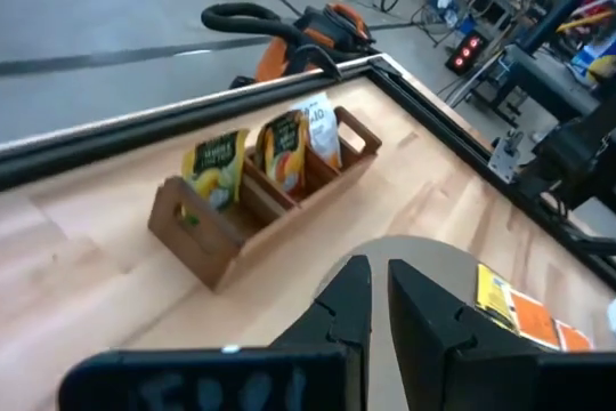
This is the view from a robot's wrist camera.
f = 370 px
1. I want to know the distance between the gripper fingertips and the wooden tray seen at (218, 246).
It's 18.3 cm.
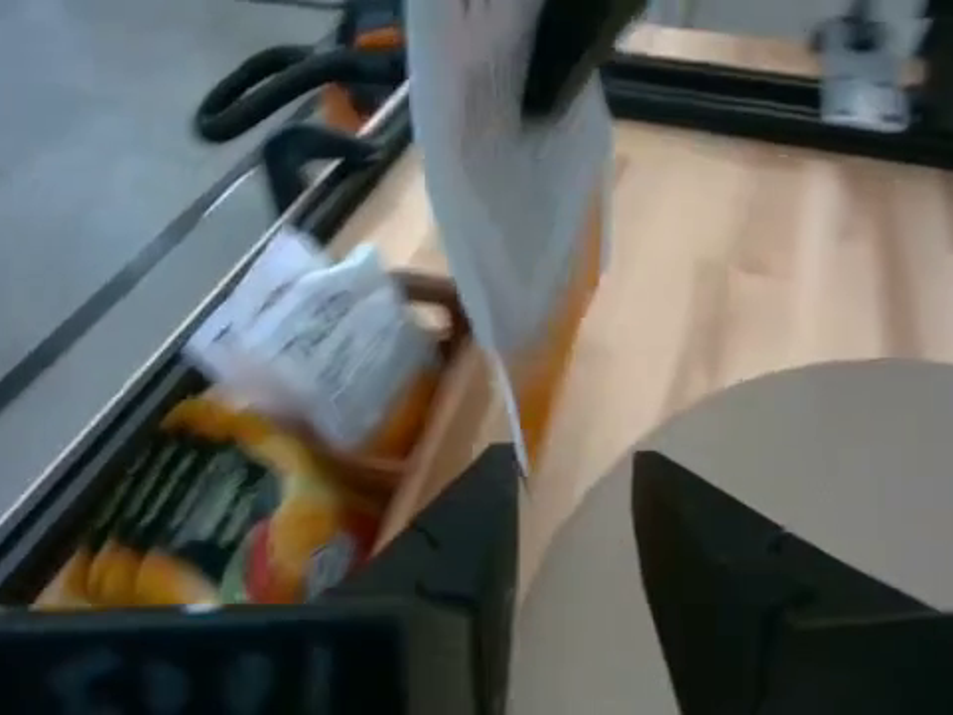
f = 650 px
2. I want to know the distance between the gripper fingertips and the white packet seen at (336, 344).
It's 15.9 cm.
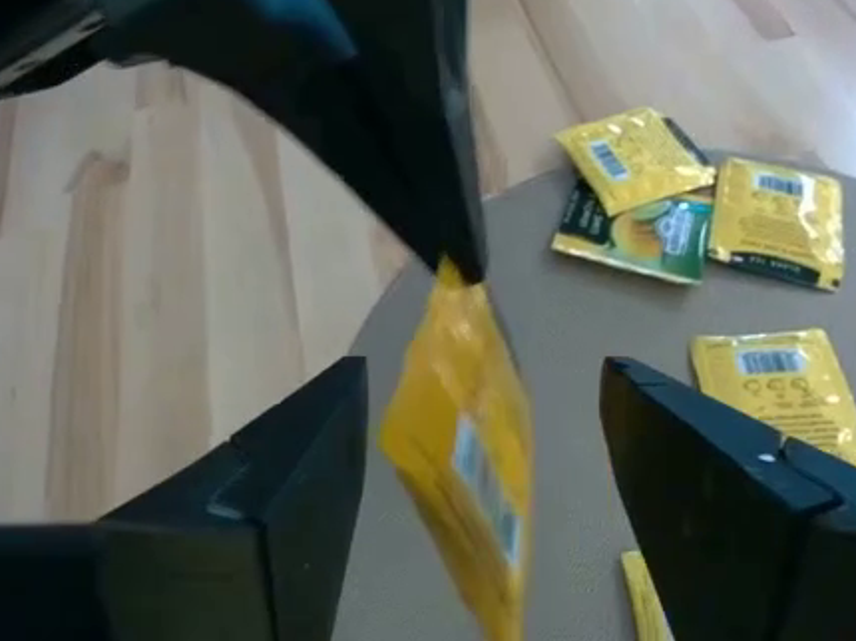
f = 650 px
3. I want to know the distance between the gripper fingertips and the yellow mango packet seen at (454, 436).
It's 1.1 cm.
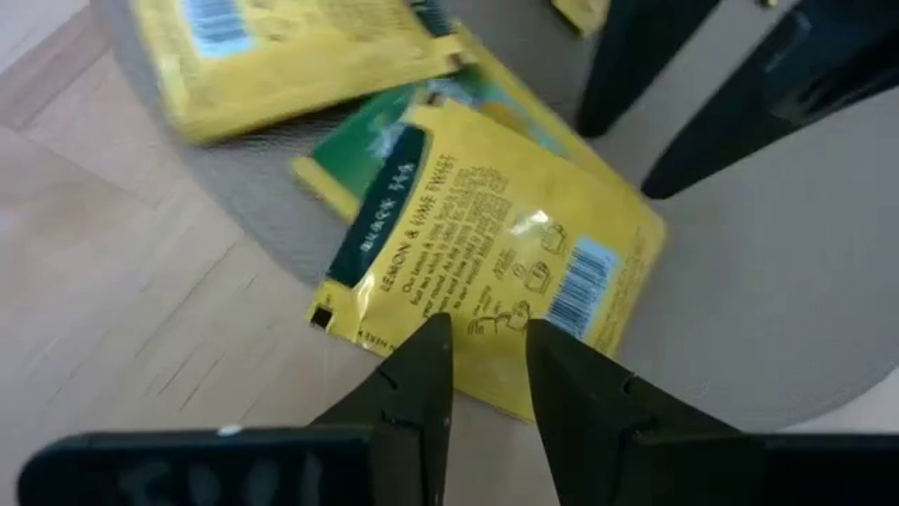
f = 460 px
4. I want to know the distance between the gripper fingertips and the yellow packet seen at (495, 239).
It's 2.4 cm.
